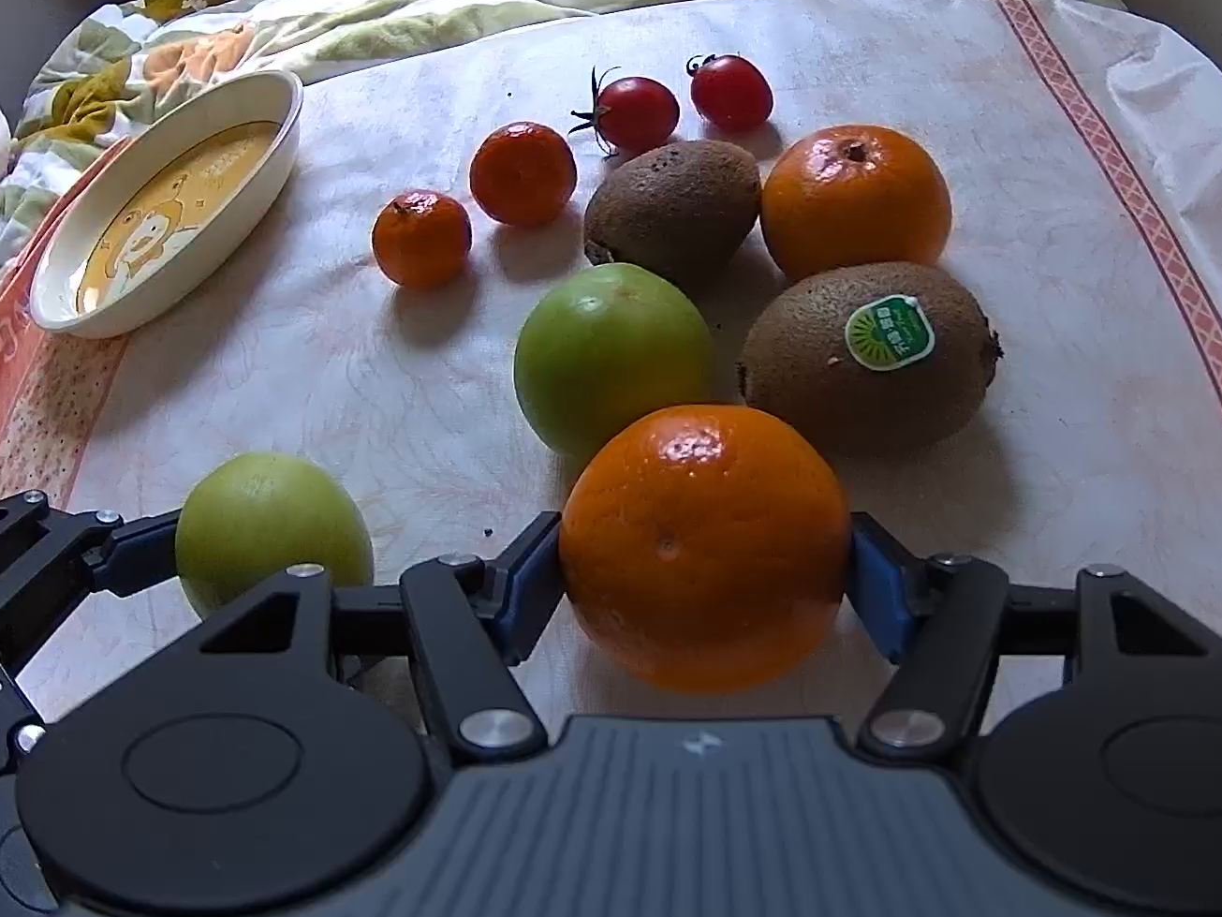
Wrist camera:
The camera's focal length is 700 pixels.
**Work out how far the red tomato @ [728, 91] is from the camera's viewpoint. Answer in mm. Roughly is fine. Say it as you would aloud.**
two hundred sixty-six millimetres

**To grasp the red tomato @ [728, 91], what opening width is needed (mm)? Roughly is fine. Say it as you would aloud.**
thirty-two millimetres

